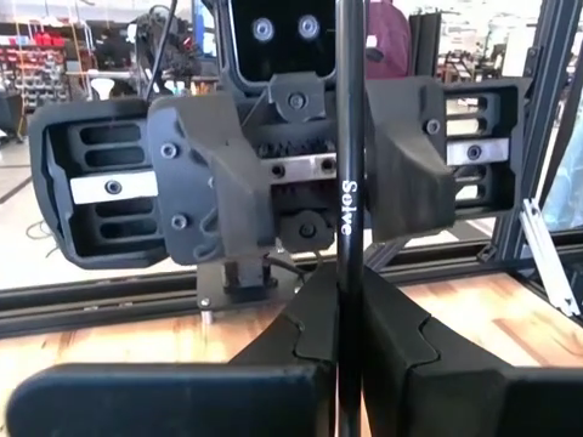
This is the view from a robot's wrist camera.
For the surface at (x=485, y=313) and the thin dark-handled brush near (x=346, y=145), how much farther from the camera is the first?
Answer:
372 mm
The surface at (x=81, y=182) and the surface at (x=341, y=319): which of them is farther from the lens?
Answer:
the surface at (x=81, y=182)
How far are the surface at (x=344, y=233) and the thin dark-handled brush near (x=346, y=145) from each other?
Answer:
19 mm
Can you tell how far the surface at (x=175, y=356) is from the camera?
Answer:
397 mm
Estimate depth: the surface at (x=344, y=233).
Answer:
86 mm
